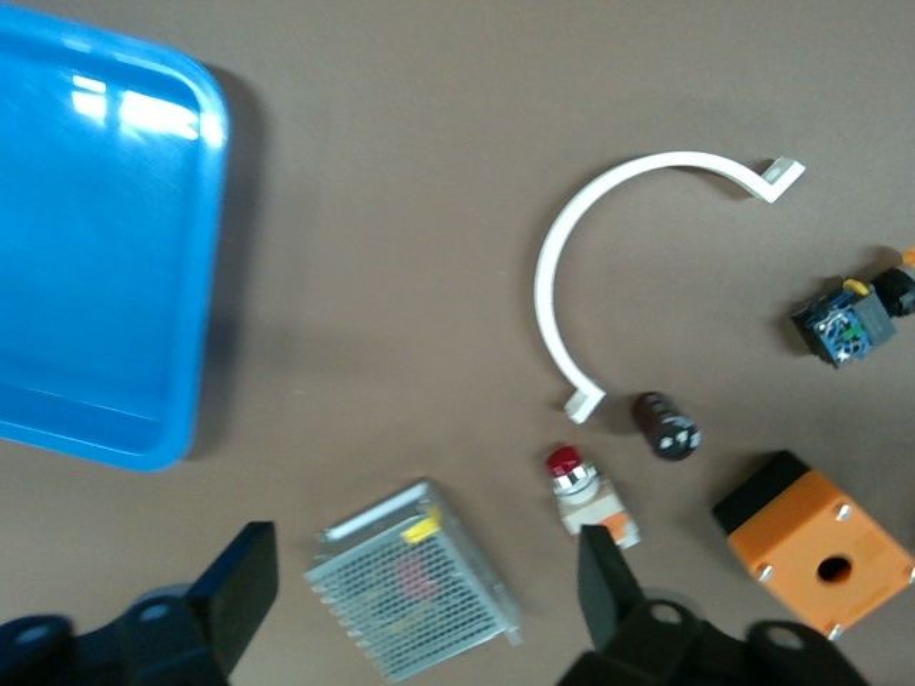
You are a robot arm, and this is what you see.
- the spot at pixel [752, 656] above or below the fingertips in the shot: below
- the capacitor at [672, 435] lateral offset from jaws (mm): right: 136
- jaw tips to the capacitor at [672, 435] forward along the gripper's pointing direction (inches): 6.6
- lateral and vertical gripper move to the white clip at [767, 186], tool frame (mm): right: 184, up: 141
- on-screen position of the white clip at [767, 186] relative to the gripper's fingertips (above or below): above
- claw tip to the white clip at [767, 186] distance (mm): 283
